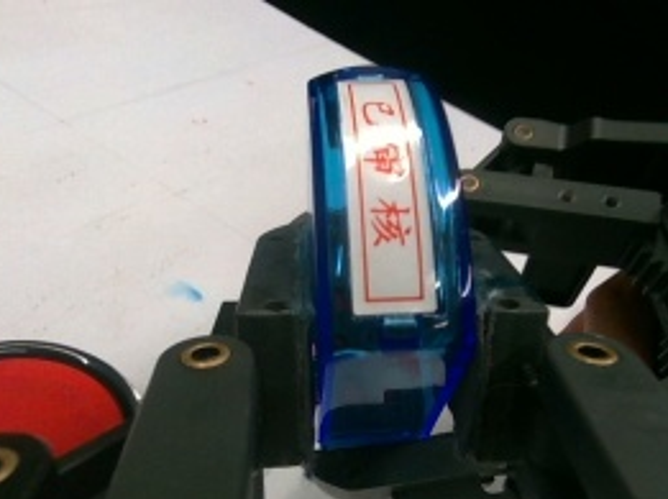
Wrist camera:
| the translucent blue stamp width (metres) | 0.025 |
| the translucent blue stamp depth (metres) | 0.088 |
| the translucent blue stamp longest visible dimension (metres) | 0.072 |
